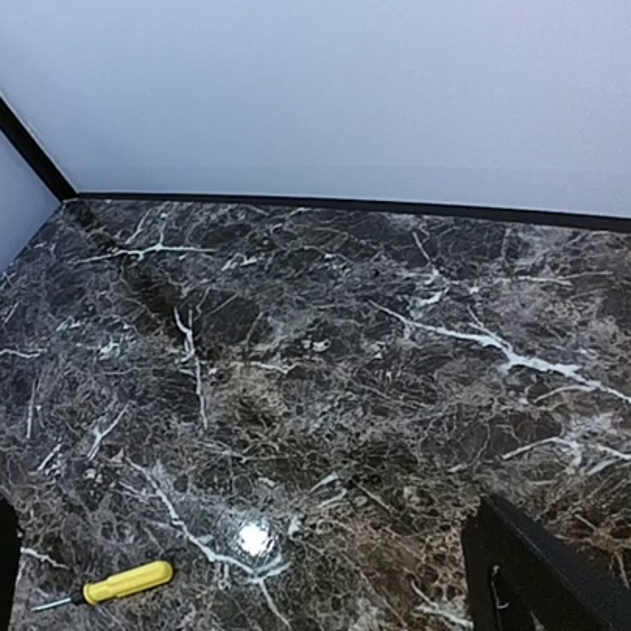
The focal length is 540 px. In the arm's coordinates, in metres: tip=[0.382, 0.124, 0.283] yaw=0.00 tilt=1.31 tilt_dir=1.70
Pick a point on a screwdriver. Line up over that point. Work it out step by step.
Screwdriver: at (126, 583)
Going straight down, the gripper lands: below the image
Gap right in the image ≈ -0.228 m
Gap up in the image ≈ 0.065 m
Image right, in the arm's axes = (cos(yaw), sin(yaw)) = (cos(0.00), sin(0.00)) = (1.000, 0.000)
Image up, in the arm's axes = (-sin(yaw), cos(yaw)) = (0.000, 1.000)
Move = gap right * image right + gap up * image up = -0.228 * (1.000, 0.000) + 0.065 * (0.000, 1.000) = (-0.228, 0.065) m
Goal = tip + move = (0.382, 0.124) + (-0.228, 0.065) = (0.154, 0.189) m
Distance to move = sqrt((-0.228)^2 + 0.065^2) = 0.237 m
Lined up before moving (within 0.02 m)? 0.237 >= 0.02, so no
